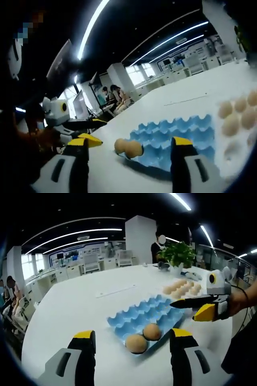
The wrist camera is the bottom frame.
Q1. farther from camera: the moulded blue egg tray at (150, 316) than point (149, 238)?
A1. no

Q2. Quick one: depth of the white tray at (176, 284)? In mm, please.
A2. about 410mm

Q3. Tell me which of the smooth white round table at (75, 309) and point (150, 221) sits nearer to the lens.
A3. the smooth white round table at (75, 309)

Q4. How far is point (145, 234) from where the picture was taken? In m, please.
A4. about 2.743m

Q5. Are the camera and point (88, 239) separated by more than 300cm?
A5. yes

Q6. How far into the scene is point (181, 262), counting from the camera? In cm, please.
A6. about 65.0cm

